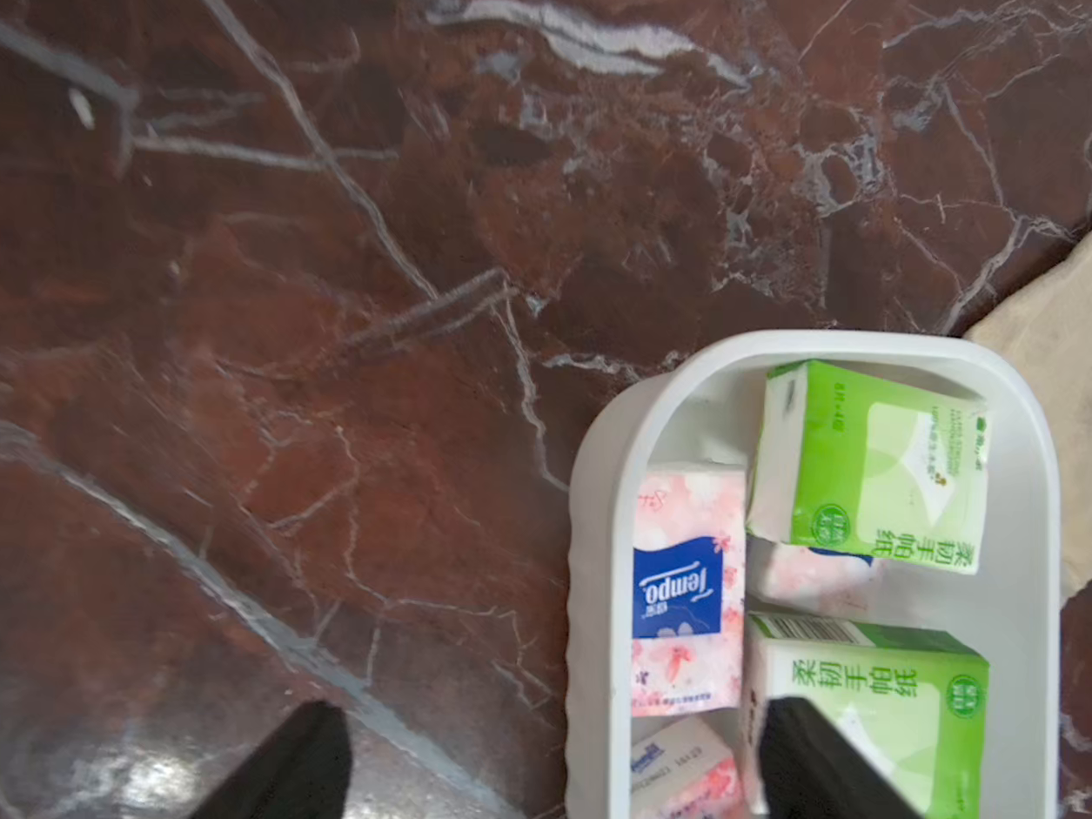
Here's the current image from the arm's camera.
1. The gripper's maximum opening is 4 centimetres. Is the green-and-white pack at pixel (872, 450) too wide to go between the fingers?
Yes.
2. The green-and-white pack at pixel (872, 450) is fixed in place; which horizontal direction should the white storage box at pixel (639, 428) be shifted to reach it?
Right.
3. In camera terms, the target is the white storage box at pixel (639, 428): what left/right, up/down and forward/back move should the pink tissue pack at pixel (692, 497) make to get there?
Left 2.3 centimetres, up 2.3 centimetres and back 4.2 centimetres.
